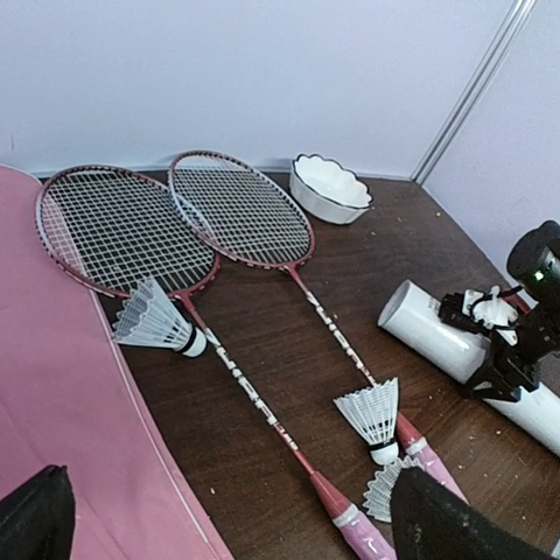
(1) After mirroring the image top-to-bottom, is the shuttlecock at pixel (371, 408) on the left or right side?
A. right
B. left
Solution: A
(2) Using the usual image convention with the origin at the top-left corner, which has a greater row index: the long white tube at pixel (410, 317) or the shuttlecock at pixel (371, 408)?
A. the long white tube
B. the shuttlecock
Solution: B
